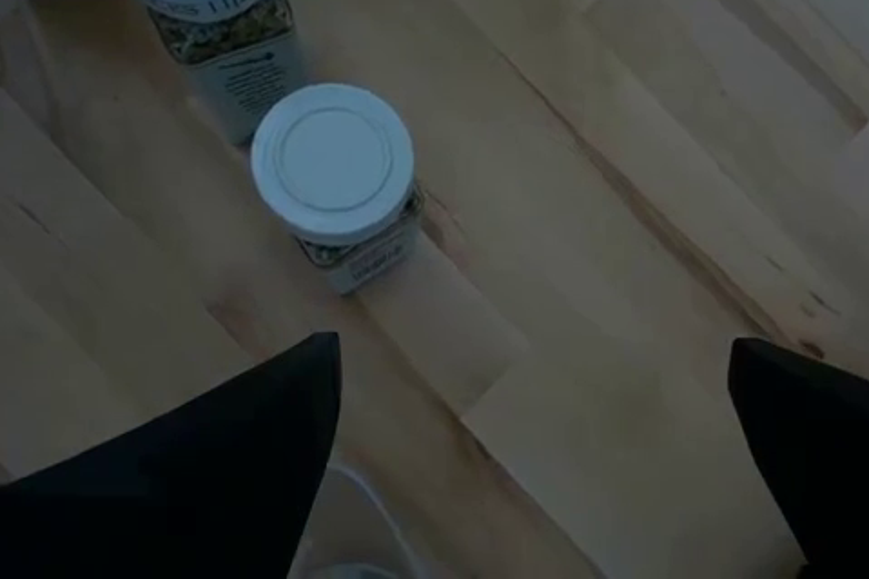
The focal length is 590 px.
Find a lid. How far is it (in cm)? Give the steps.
Pixel: (331, 144)
Edges: (332, 84), (332, 244)
Span in the image = 244 − 84 = 160 px
Real span ≈ 4.6 cm
Depth = focal length × real span / span in the image = 590 × 4.6 / 160 = 17.0 cm
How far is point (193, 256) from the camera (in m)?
0.25
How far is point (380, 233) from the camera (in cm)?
18.5
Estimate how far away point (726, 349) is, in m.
0.29
